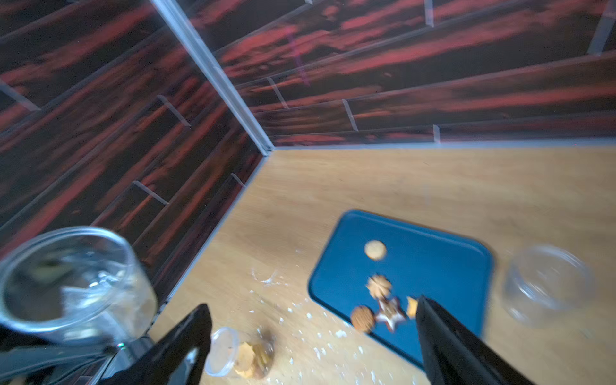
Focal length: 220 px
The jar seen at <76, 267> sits 24.1 centimeters from the gripper's fingertips.
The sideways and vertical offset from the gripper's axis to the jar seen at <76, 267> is 21.8 centimeters to the left and 6.0 centimeters down.
